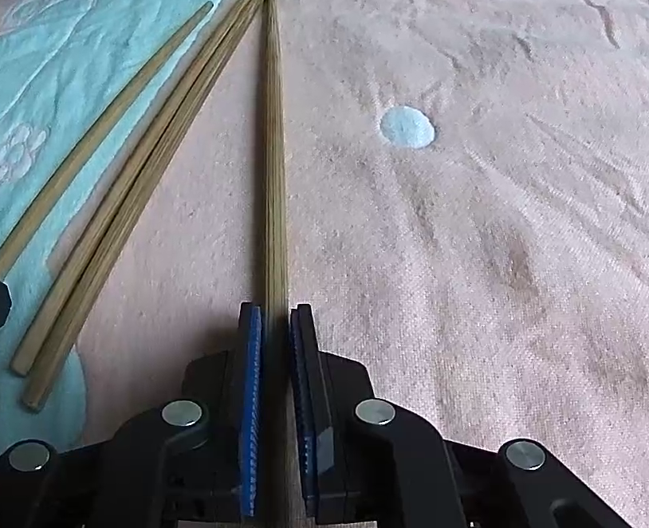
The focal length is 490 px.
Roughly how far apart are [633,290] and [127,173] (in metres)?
0.175

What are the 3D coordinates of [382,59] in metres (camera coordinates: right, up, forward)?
(0.025, 0.083, 0.189)

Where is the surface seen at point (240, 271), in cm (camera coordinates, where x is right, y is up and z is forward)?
(-2.5, -0.2, 14.5)

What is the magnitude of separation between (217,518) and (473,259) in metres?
0.099

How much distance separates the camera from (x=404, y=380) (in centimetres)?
12.3

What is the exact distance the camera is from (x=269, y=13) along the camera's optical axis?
214 millimetres

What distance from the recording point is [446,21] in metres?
0.199

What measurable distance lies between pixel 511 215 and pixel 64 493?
13.5 cm

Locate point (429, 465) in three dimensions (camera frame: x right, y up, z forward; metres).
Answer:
(0.017, -0.032, 0.073)

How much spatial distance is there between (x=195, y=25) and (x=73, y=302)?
0.158m

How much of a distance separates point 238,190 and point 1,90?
0.584ft

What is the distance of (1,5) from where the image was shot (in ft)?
0.966

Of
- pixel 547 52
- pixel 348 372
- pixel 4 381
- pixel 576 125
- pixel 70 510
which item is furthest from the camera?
pixel 547 52

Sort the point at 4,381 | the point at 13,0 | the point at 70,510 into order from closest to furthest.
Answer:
the point at 70,510
the point at 4,381
the point at 13,0

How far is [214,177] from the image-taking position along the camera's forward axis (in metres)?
0.166

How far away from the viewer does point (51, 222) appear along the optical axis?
6.45 inches

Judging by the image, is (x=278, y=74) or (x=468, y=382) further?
(x=278, y=74)

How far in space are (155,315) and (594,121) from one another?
6.61 inches

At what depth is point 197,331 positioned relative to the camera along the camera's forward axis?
13.7 cm

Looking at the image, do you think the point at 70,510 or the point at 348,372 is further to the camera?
the point at 348,372

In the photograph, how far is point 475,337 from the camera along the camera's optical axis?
0.127 meters

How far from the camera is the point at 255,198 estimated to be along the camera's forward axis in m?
0.159

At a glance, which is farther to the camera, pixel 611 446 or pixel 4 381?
pixel 4 381
